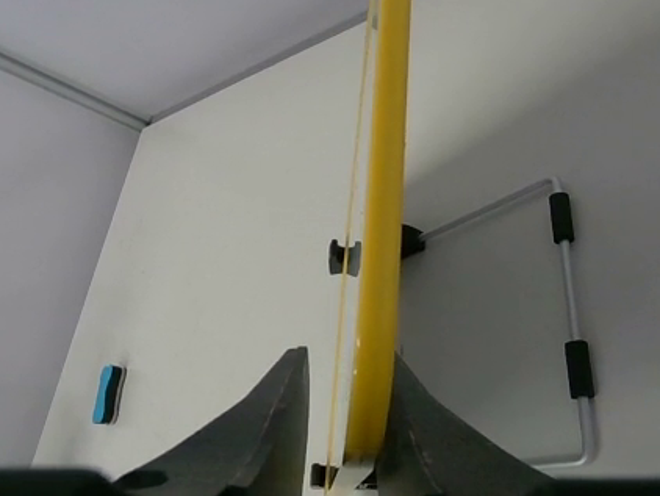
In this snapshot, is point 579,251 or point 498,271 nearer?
point 579,251

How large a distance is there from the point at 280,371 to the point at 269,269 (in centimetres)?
43.0

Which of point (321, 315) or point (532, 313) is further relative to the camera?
point (321, 315)

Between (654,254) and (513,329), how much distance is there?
79 mm

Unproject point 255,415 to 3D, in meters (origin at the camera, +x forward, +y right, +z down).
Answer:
(0.100, -0.012, 0.028)

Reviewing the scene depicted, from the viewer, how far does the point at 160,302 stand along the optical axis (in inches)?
29.44

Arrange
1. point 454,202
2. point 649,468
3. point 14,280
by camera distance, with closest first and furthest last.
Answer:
point 649,468 < point 454,202 < point 14,280

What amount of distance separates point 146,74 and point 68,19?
0.130 m

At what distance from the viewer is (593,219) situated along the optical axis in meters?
0.302

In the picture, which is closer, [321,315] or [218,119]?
[321,315]

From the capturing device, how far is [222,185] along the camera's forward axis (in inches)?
28.08

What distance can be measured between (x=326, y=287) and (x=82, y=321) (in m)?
0.701

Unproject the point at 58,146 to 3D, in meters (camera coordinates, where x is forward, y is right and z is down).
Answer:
(1.063, -0.462, -0.171)

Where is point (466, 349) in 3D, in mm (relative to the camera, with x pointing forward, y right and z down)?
(337, 77, 57)

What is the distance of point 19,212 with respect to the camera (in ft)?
3.381

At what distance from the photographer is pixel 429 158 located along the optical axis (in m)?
0.424

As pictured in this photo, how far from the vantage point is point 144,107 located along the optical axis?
3.491ft

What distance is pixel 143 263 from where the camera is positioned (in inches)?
33.68

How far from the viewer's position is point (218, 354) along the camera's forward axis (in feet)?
1.904

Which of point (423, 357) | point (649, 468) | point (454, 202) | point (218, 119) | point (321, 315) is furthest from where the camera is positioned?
point (218, 119)

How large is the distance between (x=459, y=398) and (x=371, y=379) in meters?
0.253

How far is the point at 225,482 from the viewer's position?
71 mm

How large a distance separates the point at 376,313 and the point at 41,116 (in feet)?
3.597
